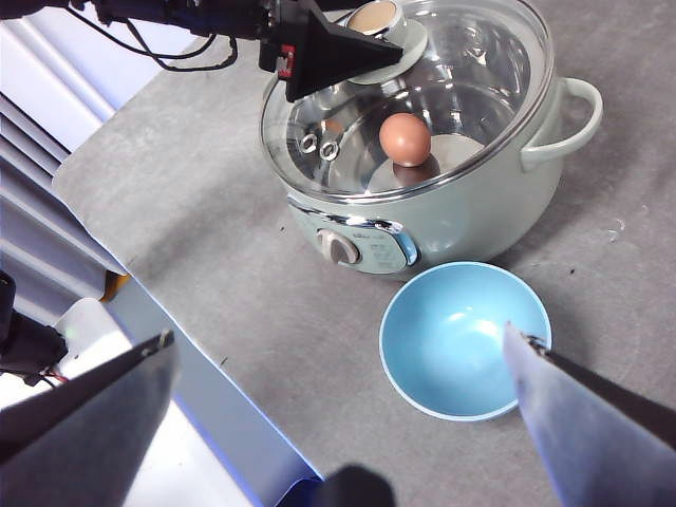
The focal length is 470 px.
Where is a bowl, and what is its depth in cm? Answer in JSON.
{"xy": [445, 321], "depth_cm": 39.1}
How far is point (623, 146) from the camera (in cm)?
43.6
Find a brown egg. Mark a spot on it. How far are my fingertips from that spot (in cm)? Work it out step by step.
Where the fingertips would meet: at (346, 344), depth ≈ 13.4 cm
Brown egg: at (405, 134), depth ≈ 42.2 cm
Ahead = object depth - fingertip depth = 42.2 - 13.4 = 28.8 cm
Right of the fingertips ≈ 5.2 cm
Down from the fingertips ≈ -13.0 cm
Straight-line distance = √(ahead² + right² + down²) = √(28.8² + 5.2² + (-13.0)²) = 32.0 cm
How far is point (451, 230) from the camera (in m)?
0.352
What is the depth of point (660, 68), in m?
0.467
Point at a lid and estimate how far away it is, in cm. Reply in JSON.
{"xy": [477, 83], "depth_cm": 44.0}
